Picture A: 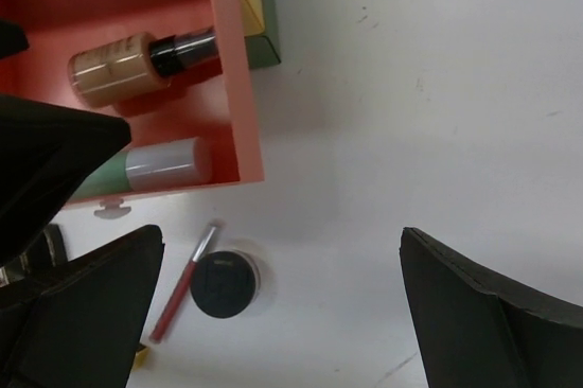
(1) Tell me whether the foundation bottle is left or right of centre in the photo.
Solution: Left
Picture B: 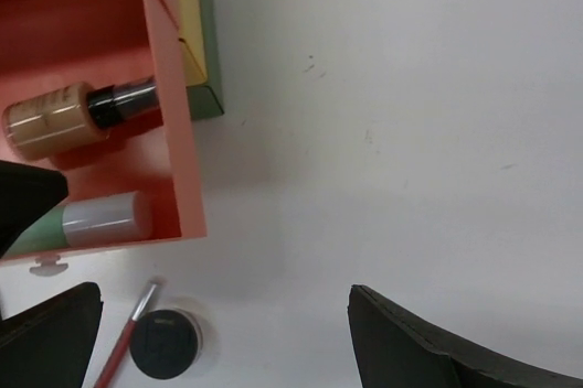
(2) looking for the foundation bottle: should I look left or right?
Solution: Left
